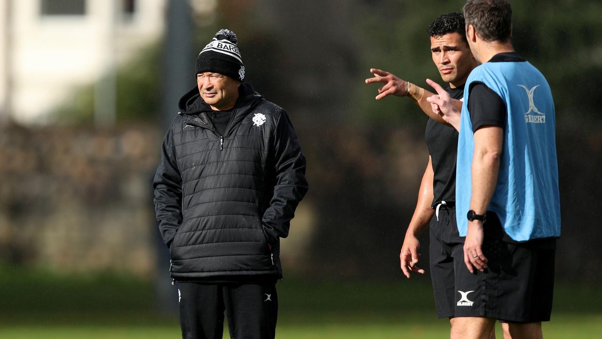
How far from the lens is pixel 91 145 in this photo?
38781 millimetres

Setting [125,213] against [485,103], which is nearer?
[485,103]

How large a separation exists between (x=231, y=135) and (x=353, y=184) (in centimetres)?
2587

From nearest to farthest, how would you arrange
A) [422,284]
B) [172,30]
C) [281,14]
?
[172,30] → [422,284] → [281,14]

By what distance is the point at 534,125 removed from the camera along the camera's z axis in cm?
905

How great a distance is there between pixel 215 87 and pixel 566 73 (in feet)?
83.6

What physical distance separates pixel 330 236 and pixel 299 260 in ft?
2.34

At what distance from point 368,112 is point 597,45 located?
900 centimetres

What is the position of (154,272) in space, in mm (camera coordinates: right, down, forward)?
(-2679, 1873, 36562)

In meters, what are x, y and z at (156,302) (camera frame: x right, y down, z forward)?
(-2.07, 1.90, 28.70)

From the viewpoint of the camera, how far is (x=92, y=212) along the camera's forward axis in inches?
1527

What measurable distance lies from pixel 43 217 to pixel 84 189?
97 centimetres

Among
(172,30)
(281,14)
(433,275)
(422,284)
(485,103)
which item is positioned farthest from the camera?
(281,14)

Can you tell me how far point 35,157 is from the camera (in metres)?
38.2

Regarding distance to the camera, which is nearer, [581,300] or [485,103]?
[485,103]

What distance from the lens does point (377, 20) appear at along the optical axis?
48281 millimetres

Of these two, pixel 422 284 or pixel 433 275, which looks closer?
pixel 433 275

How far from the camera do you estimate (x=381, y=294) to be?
30.7m

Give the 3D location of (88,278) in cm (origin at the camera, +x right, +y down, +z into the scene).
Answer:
(-396, 202, 3734)

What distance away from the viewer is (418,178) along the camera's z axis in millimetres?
36719

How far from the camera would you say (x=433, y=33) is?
10.7 meters

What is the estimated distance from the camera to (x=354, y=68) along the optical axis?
51.9 meters

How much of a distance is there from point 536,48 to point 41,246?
1020cm
